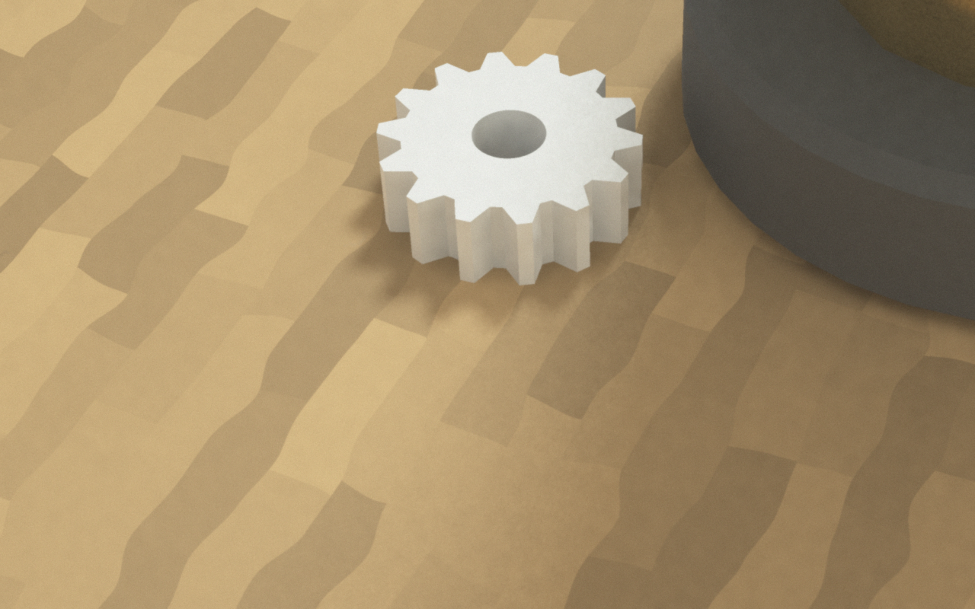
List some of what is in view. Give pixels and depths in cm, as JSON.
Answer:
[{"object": "gear", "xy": [521, 196], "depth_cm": 38.5}]

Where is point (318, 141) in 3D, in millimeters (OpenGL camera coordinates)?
(-36, 34, -424)

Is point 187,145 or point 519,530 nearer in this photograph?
point 519,530

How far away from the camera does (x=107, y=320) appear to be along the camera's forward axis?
0.389 meters

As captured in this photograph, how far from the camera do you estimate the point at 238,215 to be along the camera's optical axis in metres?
0.409

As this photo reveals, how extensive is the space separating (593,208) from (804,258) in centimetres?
4.2

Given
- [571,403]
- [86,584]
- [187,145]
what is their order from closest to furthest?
[86,584] < [571,403] < [187,145]

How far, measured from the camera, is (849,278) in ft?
1.249

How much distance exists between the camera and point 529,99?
1.330ft

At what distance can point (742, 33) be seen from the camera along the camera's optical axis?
15.25 inches

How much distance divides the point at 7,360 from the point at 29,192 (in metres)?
0.048

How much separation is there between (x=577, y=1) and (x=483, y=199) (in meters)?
0.088

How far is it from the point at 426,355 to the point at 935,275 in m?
0.096

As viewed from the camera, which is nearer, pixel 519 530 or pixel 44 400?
pixel 519 530

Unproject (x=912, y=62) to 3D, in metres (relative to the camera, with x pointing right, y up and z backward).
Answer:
(0.080, 0.046, -0.379)

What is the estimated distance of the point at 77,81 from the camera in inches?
17.43

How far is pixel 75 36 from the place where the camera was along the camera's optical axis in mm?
454

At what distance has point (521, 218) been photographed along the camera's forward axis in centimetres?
38.0
